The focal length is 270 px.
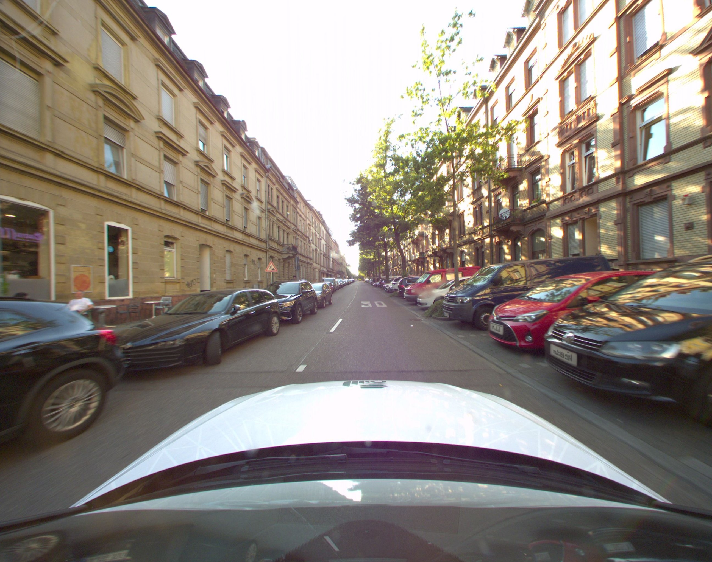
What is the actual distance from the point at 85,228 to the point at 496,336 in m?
12.9

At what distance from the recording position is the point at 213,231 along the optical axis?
16330 millimetres

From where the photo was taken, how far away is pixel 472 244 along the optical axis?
994 inches

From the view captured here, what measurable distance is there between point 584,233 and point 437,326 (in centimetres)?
998

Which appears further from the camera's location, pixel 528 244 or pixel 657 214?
pixel 528 244

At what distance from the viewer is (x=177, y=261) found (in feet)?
44.4

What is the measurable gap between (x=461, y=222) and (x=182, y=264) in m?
24.8

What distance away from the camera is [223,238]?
17.9 m

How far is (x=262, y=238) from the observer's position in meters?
25.2

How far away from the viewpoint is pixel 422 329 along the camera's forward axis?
8.30m

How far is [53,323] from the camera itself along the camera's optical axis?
277cm

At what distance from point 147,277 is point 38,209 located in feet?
14.1

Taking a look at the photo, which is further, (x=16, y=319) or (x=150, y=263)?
(x=150, y=263)

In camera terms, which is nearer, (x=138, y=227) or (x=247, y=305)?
(x=247, y=305)

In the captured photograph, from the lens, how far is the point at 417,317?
10955mm

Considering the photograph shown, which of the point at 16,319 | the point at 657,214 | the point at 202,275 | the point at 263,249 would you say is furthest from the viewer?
the point at 263,249

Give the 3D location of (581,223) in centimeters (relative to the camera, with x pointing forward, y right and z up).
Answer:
(1288, 1067, 267)

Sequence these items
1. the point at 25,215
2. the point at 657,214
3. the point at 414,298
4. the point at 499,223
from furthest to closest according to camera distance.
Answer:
the point at 499,223
the point at 414,298
the point at 657,214
the point at 25,215

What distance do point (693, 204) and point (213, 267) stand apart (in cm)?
2165

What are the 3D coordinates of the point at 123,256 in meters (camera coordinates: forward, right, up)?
(10.73, -9.55, 0.90)

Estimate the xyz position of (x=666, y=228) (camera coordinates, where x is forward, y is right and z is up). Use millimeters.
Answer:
(9587, 10998, 1790)

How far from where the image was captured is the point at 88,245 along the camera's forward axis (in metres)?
9.00

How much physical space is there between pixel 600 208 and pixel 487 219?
34.5 feet
